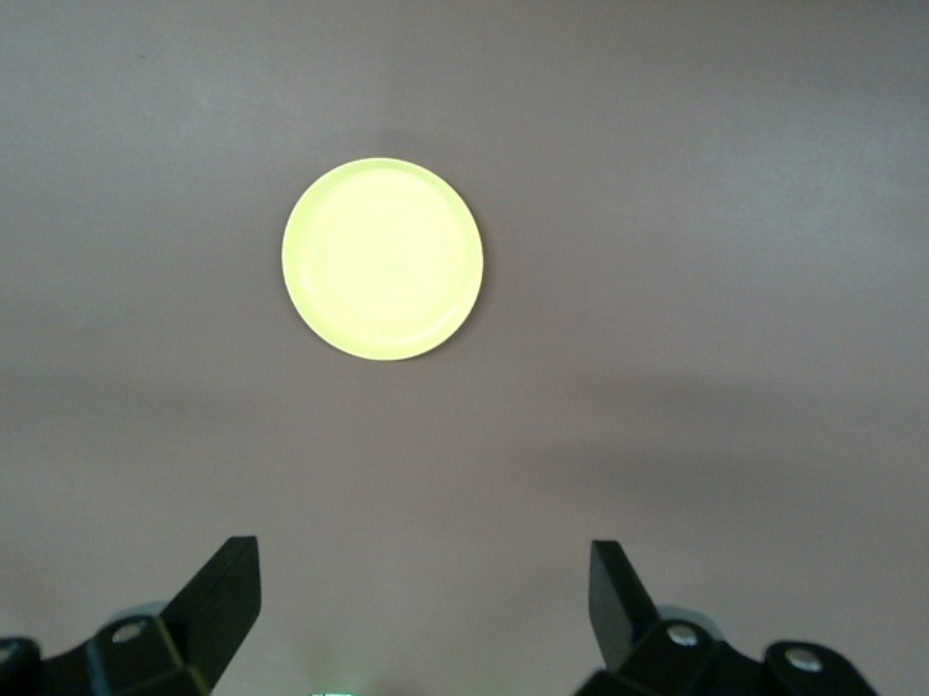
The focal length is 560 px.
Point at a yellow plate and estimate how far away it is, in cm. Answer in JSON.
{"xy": [382, 254], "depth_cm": 53.1}
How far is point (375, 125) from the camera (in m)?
0.51
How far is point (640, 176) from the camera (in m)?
0.52
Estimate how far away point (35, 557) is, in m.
0.60
